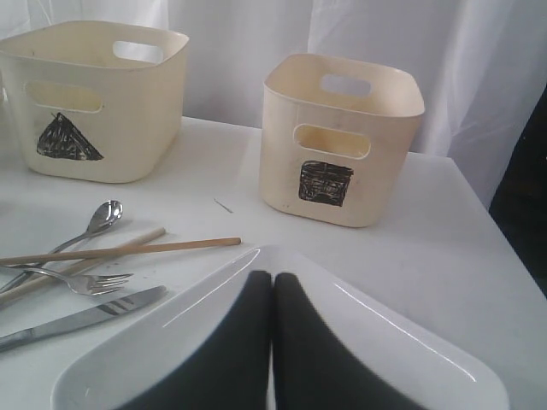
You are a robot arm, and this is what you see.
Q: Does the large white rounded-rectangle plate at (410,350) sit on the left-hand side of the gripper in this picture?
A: no
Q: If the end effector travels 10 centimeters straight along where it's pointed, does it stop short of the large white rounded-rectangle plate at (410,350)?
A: yes
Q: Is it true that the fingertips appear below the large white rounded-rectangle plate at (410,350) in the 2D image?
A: no
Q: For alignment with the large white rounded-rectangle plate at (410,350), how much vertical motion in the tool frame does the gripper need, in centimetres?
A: 16.0 down
